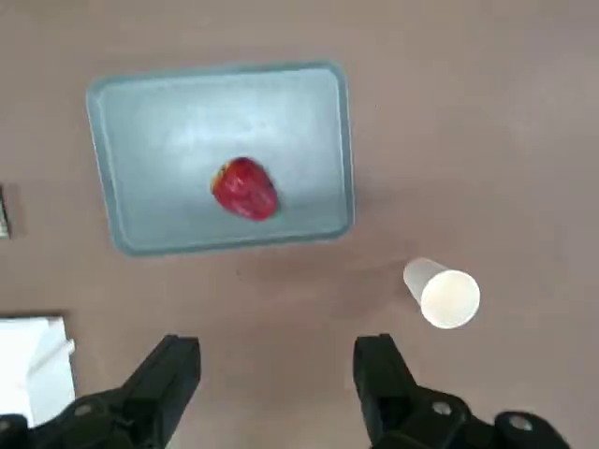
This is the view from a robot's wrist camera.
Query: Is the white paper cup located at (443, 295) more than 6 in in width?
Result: no
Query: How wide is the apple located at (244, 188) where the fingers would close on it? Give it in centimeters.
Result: My estimate is 9.1 cm.
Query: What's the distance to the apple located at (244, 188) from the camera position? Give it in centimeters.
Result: Around 45.7 cm.
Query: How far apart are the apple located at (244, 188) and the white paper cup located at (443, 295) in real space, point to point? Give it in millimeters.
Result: approx 288 mm
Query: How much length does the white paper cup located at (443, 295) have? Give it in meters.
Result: Around 0.105 m, longest side.
